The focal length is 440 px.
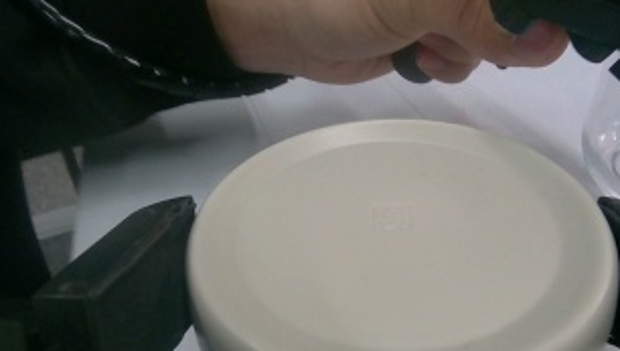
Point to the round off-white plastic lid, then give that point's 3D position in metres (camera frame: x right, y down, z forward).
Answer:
[404, 278], at (0.015, 0.017, 0.070)

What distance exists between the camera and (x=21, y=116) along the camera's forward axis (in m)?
0.237

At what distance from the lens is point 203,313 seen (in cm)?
7.1

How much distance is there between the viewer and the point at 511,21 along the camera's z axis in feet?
0.323

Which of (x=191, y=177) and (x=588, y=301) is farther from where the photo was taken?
(x=191, y=177)

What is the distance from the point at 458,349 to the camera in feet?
0.193

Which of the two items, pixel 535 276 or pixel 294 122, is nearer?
pixel 535 276

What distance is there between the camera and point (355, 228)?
79 mm

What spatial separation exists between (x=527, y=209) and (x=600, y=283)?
18mm

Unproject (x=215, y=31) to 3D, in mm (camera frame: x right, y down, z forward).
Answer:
(-41, -64, 202)

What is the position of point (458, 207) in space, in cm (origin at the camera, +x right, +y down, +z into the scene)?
(2.8, 0.6, 8.0)

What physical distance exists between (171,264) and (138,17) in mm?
157

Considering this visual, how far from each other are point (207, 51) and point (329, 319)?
168 mm

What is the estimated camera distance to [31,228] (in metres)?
0.403

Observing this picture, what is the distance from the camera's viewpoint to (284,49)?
0.642 ft

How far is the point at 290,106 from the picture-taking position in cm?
29.4

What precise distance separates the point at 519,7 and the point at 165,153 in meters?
0.220

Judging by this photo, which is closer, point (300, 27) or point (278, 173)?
point (278, 173)
